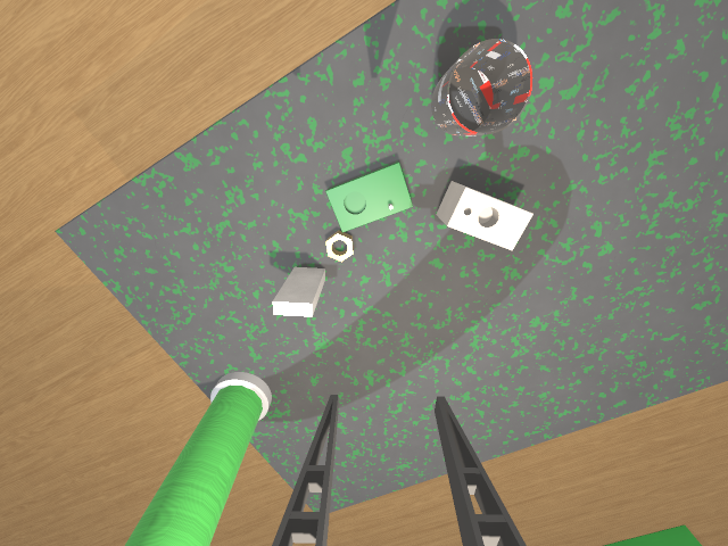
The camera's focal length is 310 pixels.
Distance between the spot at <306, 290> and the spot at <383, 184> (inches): 5.8 inches
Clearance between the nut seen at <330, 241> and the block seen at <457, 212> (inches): 4.2 inches
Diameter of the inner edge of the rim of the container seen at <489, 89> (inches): 2.6 inches
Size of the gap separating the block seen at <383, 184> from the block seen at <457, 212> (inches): 1.3 inches
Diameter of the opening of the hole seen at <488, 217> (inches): 0.8 inches
